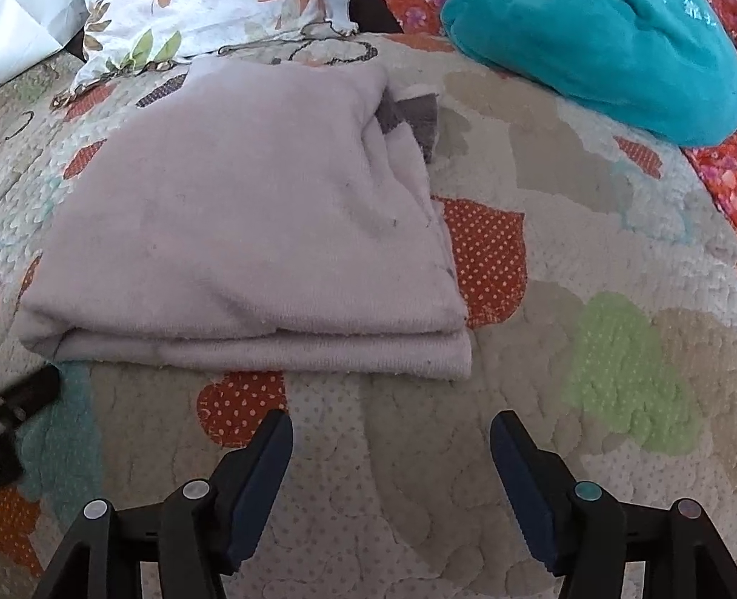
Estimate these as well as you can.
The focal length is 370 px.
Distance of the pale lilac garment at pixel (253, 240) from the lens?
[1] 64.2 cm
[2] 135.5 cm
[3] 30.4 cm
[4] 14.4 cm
4
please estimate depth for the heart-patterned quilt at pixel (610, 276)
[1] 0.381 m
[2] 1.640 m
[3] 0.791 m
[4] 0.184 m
4
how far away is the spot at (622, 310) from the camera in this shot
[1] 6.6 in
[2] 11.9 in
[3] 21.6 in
1
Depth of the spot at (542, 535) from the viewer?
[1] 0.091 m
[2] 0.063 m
2
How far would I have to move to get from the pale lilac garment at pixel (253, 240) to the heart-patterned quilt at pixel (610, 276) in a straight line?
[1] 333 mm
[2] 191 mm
2
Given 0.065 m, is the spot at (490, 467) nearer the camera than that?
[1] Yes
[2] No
2
